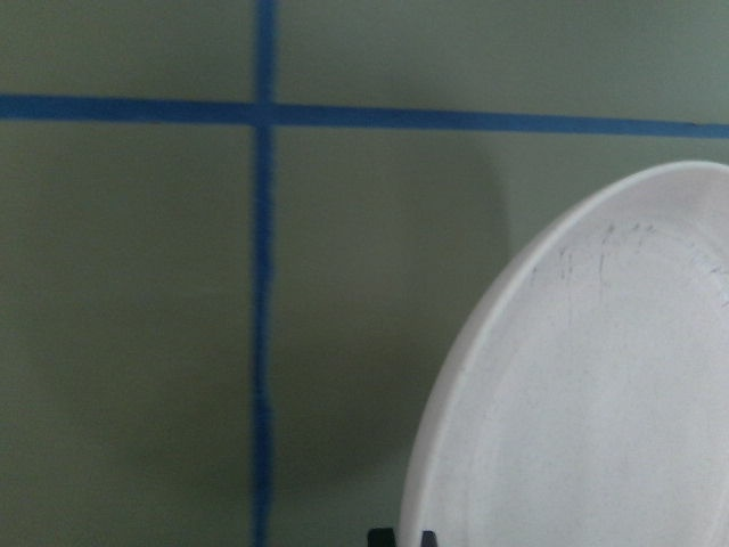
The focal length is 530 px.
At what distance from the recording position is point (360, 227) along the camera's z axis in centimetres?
27.1

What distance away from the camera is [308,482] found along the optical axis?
0.280m

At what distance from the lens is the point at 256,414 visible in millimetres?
263

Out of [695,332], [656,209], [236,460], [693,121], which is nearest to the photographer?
[656,209]

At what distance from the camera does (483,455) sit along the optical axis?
0.609 feet

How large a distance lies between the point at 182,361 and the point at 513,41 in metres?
0.242

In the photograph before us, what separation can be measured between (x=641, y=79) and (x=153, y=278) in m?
0.316

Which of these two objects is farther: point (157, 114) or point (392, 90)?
point (392, 90)

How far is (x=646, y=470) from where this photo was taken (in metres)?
0.224

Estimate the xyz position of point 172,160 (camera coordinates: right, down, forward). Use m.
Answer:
(-0.084, -0.051, 0.230)

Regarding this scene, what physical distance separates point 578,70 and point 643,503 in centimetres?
23.7

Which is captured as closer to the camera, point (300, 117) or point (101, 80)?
point (101, 80)

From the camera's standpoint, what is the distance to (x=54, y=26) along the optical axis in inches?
8.08

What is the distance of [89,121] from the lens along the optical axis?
0.215 meters

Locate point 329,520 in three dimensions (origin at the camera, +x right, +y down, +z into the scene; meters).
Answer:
(-0.019, 0.133, 0.289)

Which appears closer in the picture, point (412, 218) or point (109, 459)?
point (109, 459)

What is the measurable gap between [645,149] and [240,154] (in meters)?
0.264

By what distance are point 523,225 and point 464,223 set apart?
0.139 feet

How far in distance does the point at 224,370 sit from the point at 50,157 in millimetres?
117

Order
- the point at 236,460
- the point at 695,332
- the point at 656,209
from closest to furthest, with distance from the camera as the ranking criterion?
1. the point at 656,209
2. the point at 695,332
3. the point at 236,460

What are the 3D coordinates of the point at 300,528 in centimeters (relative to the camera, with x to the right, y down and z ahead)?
(-3.5, 13.4, 28.3)

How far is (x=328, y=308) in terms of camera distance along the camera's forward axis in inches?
10.65

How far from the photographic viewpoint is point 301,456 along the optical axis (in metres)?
0.276
